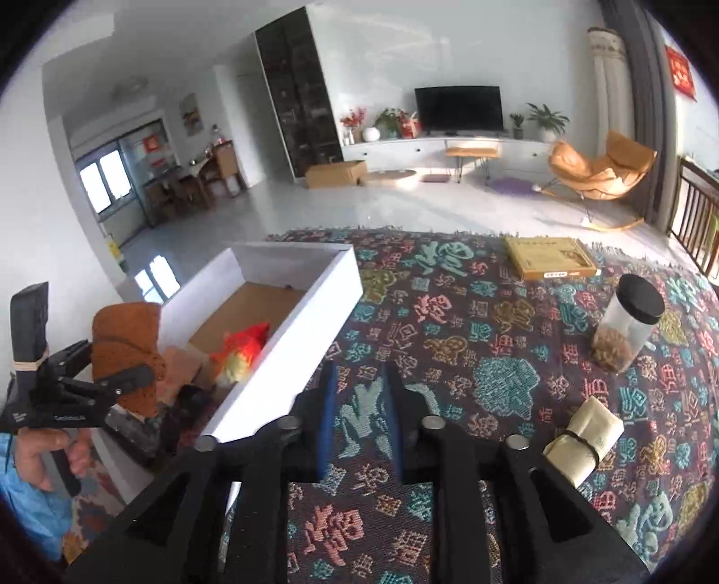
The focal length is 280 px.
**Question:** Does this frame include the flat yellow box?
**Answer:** yes

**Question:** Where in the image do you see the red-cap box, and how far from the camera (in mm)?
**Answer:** not found

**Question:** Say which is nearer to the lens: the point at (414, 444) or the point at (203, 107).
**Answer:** point at (414, 444)

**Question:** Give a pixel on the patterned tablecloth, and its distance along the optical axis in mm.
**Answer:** (450, 337), 396 mm

